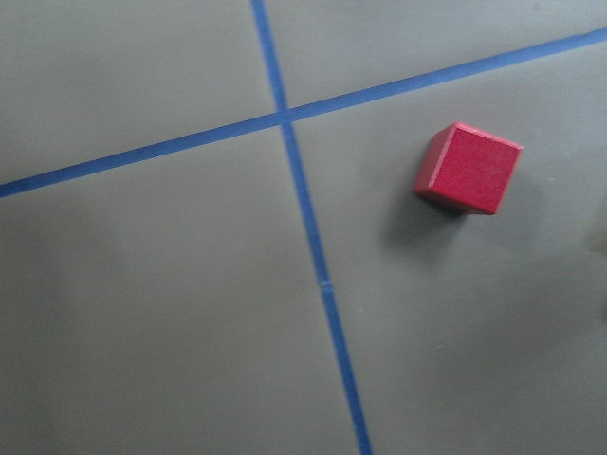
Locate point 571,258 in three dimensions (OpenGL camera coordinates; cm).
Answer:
(20.7, -2.2, -34.1)

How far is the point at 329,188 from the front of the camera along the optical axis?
0.339 m

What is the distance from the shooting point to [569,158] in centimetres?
33.7

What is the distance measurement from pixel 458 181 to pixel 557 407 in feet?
0.677

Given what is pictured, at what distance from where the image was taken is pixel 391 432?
349 mm

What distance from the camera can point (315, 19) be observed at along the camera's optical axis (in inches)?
13.09

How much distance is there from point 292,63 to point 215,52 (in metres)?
0.059

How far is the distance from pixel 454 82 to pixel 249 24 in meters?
0.161

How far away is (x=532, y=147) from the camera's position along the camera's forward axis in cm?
33.7

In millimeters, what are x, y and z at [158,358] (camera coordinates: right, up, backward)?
(-114, -101, -346)

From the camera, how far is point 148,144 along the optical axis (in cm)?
33.8

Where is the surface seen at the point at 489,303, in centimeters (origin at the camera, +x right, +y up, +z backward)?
(14.5, -5.7, -34.3)

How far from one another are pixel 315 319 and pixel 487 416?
0.156 meters

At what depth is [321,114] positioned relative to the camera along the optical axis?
0.336 m

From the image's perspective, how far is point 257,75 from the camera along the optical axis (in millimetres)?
335

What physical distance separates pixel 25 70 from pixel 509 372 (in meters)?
0.442

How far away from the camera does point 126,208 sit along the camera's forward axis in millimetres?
341

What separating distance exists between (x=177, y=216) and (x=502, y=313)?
263 millimetres
